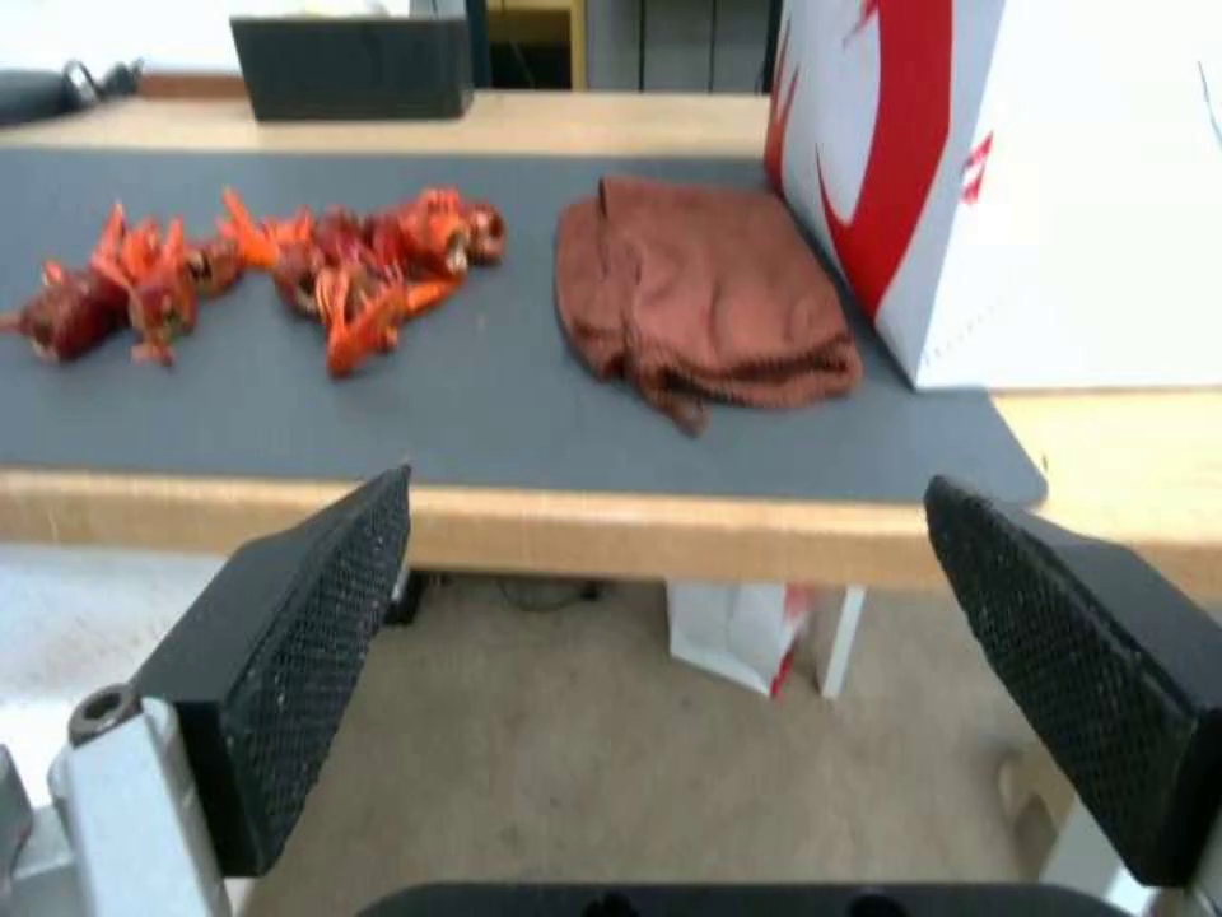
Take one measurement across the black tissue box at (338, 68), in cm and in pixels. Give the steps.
Actual size ≈ 24.1 cm
Opposite edges: (242, 68), (470, 68)
Size in the image = 470 - 242 = 228 px
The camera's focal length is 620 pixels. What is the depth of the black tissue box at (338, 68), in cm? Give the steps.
Distance = focal length · actual size / size in the image = 620 · 24.1 / 228 = 65.5 cm
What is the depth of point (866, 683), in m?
1.154
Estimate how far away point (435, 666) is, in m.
1.186
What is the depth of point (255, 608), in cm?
7.9
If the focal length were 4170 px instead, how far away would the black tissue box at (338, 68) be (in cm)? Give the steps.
Distance = focal length · actual size / size in the image = 4170 · 24.1 / 228 = 440.8 cm
